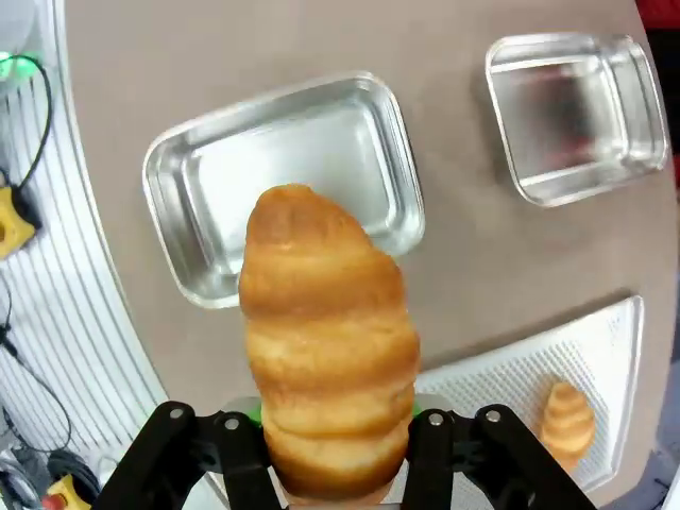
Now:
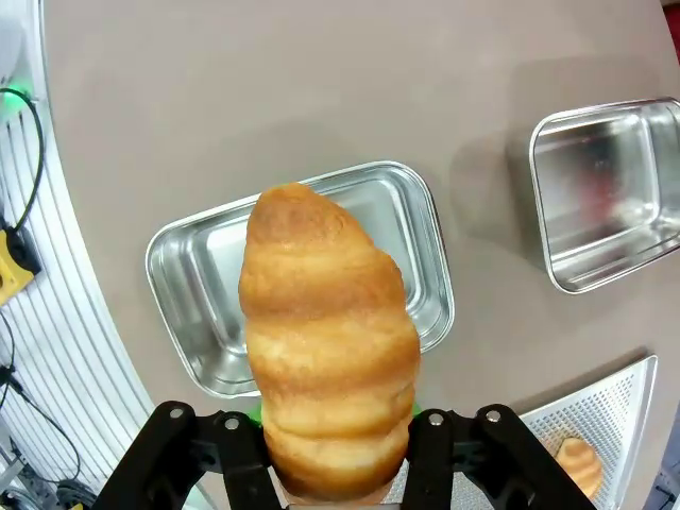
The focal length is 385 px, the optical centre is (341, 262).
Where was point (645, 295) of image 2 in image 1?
[623, 233]
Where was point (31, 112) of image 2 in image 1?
[42, 75]
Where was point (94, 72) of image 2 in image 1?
[107, 26]
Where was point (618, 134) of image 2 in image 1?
[582, 76]
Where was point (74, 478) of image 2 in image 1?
[65, 447]
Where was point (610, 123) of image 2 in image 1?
[573, 65]
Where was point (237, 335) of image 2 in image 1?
[223, 255]
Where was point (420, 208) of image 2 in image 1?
[390, 120]
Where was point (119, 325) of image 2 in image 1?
[114, 253]
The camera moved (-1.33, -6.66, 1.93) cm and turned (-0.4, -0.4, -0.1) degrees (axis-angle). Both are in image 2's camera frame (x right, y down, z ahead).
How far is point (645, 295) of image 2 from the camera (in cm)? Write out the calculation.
Match in image 1: (623, 233)
Lens distortion: too large to triangulate
Depth by eye ≈ 30.5 cm
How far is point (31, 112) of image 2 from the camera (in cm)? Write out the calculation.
Match in image 1: (42, 75)
Lens distortion: too large to triangulate
Depth by eye ≈ 36.1 cm
